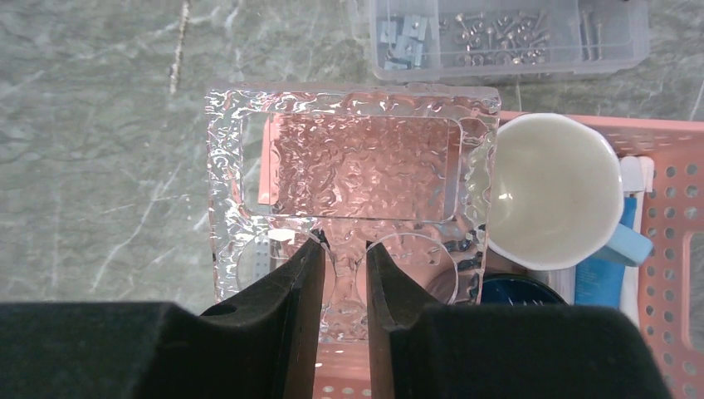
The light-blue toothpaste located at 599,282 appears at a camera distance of 26.0 cm.
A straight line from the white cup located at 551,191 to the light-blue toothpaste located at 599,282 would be 9.4 cm long.
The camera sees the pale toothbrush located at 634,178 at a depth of 25.4 cm.
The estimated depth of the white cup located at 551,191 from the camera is 22.3 cm.
